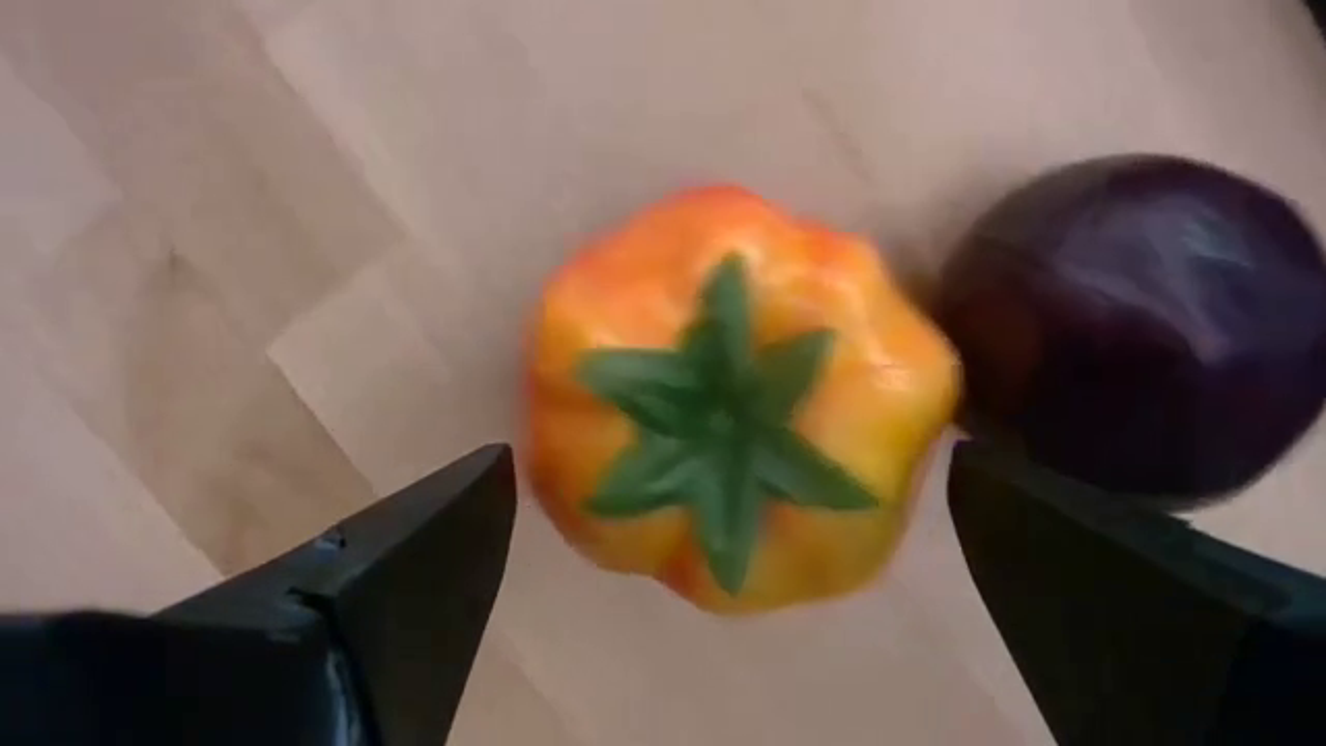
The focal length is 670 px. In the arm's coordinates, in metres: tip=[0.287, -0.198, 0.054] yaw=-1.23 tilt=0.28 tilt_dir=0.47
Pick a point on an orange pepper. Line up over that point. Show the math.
Orange pepper: at (724, 394)
Spot straight below the gripper: (725, 487)
Offset right in the picture ≈ -0.001 m
Offset up in the picture ≈ 0.015 m
Picture right, in the arm's axes = (cos(yaw), sin(yaw)) = (cos(-1.23), sin(-1.23)) = (0.334, -0.942)
Picture up, in the arm's axes = (-sin(yaw), cos(yaw)) = (0.942, 0.334)
Move = offset right × picture right + offset up × picture up = -0.001 × (0.334, -0.942) + 0.015 × (0.942, 0.334) = (0.014, 0.006) m
Target = tip + move = (0.287, -0.198) + (0.014, 0.006) = (0.301, -0.192) m
Length of the move = √(0.014² + 0.006²) = 0.015 m
Lined up before the move (within 0.02 m)? 0.015 < 0.02, so yes
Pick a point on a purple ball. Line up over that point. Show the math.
Purple ball: at (1150, 322)
Spot straight below the gripper: (725, 487)
Offset right in the picture ≈ 0.069 m
Offset up in the picture ≈ 0.027 m
Picture right, in the arm's axes = (cos(yaw), sin(yaw)) = (cos(-1.23), sin(-1.23)) = (0.334, -0.942)
Picture up, in the arm's axes = (-sin(yaw), cos(yaw)) = (0.942, 0.334)
Move = offset right × picture right + offset up × picture up = 0.069 × (0.334, -0.942) + 0.027 × (0.942, 0.334) = (0.048, -0.056) m
Target = tip + move = (0.287, -0.198) + (0.048, -0.056) = (0.335, -0.254) m
Length of the move = √(0.048² + (-0.056)²) = 0.074 m
Lined up before the move (within 0.02 m)? 0.074 ≥ 0.02, so no
